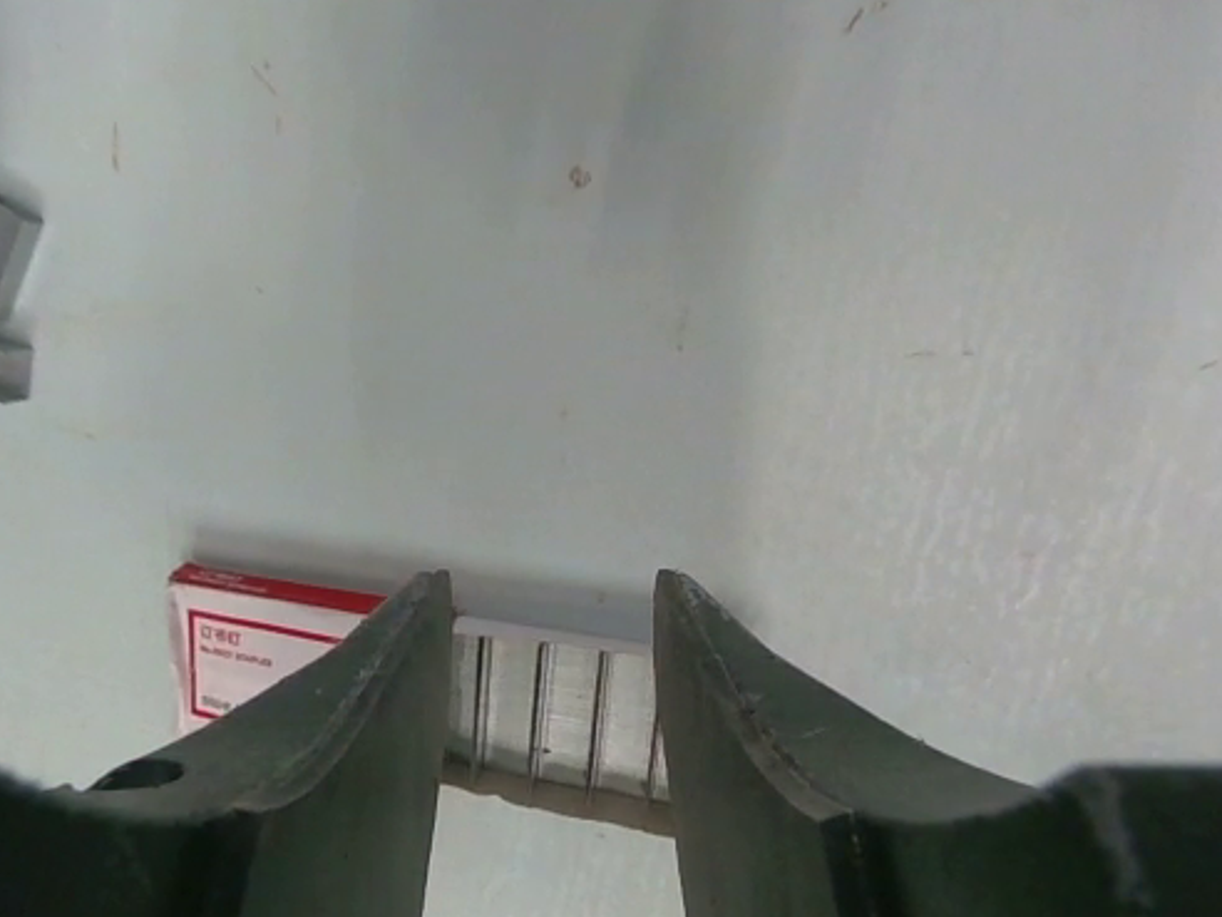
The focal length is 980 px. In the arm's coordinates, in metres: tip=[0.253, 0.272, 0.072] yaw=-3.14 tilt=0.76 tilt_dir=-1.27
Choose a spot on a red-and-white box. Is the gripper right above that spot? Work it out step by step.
Red-and-white box: at (252, 642)
Spot straight below the gripper: (624, 523)
Error right in the picture: about -0.084 m
Error up in the picture: about -0.030 m
Picture right, in the arm's axes = (cos(yaw), sin(yaw)) = (cos(-3.14), sin(-3.14)) = (-1.000, -0.002)
Picture up, in the arm's axes = (-sin(yaw), cos(yaw)) = (0.002, -1.000)
Move = error right * picture right + error up * picture up = -0.084 * (-1.000, -0.002) + (-0.030) * (0.002, -1.000) = (0.084, 0.030) m
Goal = tip + move = (0.253, 0.272) + (0.084, 0.030) = (0.337, 0.302) m
Distance to move = sqrt(0.084^2 + 0.030^2) = 0.089 m
Lined up (within 0.02 m)? 0.089 >= 0.02, so no
